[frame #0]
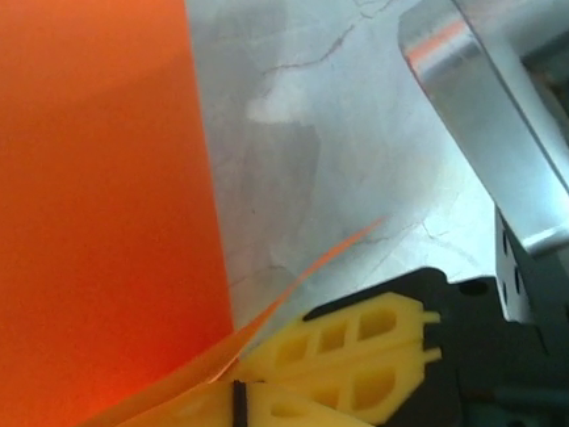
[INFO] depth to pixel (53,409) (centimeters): 8.9
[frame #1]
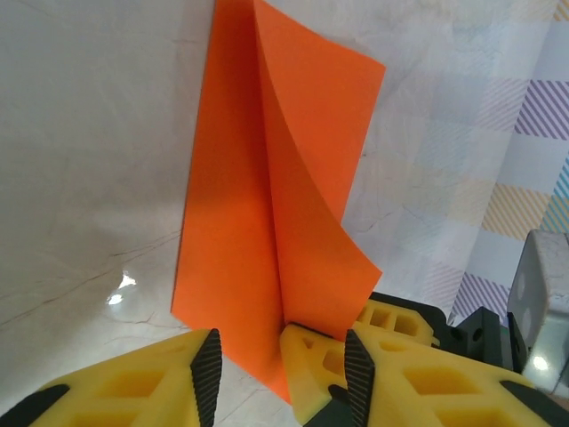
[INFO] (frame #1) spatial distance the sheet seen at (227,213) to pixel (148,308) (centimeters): 3.8
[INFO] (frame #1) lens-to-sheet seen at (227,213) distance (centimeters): 11.7
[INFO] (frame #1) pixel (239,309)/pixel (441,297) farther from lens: pixel (441,297)
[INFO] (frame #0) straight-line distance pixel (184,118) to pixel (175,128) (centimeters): 0.3
